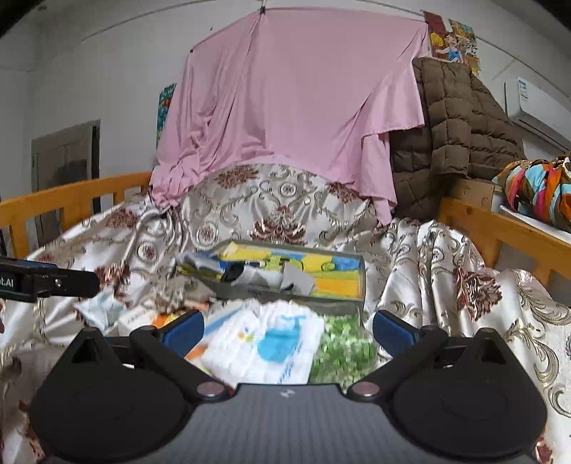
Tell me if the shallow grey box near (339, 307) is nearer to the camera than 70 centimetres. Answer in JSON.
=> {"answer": true}
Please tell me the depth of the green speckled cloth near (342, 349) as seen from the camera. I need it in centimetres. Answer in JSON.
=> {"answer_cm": 28.4}
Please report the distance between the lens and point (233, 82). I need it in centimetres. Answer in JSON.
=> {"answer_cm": 108.0}
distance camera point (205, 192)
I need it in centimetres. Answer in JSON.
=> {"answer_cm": 81.5}
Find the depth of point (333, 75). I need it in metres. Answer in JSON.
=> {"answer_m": 1.039}
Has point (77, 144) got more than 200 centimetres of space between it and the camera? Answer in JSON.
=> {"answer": false}
